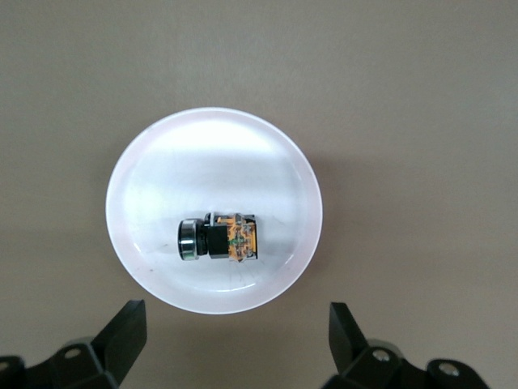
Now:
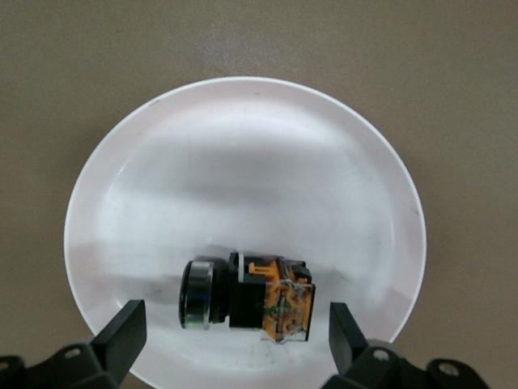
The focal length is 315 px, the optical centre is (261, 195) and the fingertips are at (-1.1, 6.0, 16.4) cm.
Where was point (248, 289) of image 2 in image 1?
[217, 230]
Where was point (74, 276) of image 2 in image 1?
[114, 240]
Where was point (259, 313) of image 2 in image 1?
[225, 244]
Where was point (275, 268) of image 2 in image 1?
[234, 218]
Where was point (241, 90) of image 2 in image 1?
[199, 116]
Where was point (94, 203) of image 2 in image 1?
[120, 194]
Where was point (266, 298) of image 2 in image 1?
[228, 234]
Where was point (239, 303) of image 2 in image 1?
[212, 239]
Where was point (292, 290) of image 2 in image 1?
[243, 228]
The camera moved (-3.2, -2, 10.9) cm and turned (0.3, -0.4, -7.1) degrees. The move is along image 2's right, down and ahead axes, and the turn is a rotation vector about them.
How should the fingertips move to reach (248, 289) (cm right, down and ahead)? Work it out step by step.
Same point in image 1: (217, 230)
Lens distortion: small
With the camera's turn undone = (217, 230) rotated by (-0.3, 0.4, 7.1) degrees = (215, 226)
Disparity in y = 226 - 289 = -63 px
Pixels from centre = 226 - 195 = 31 px
Depth = (focal length * move down - pixels from centre * move ahead) / disparity = (315 * (-2) - 31 * 10.9) / (-63) = (-630 - 337.9) / (-63) = -967.9 / (-63) = 15.4 cm
Right of the camera = (x - centre x) * depth / focal length = (248 - 261) * 15.4 / 315 = -0.6 cm
Down from the camera = (y - centre y) * depth / focal length = (289 - 195) * 15.4 / 315 = 4.6 cm
Offset = (right, down, depth) - fingertips = (-0.6, 4.6, 15.4) - (-1.1, 6.0, 16.4) = (0.5, -1.4, -1.0) cm
If I closed now, would that point be between the fingertips? maybe
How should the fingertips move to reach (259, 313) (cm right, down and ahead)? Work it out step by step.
Same point in image 1: (225, 244)
Lens distortion: small
With the camera's turn undone = (225, 244) rotated by (-0.3, 0.4, 7.1) degrees = (221, 241)
Disparity in y = 241 - 313 = -72 px
Pixels from centre = 241 - 195 = 46 px
Depth = (focal length * move down - pixels from centre * move ahead) / disparity = (315 * (-2) - 46 * 10.9) / (-72) = (-630 - 501.4) / (-72) = -1131.4 / (-72) = 15.7 cm
Right of the camera = (x - centre x) * depth / focal length = (259 - 261) * 15.7 / 315 = -0.1 cm
Down from the camera = (y - centre y) * depth / focal length = (313 - 195) * 15.7 / 315 = 5.9 cm
Offset = (right, down, depth) - fingertips = (-0.1, 5.9, 15.7) - (-1.1, 6.0, 16.4) = (1.0, -0.1, -0.7) cm
If I closed now, would that point be between the fingertips? yes
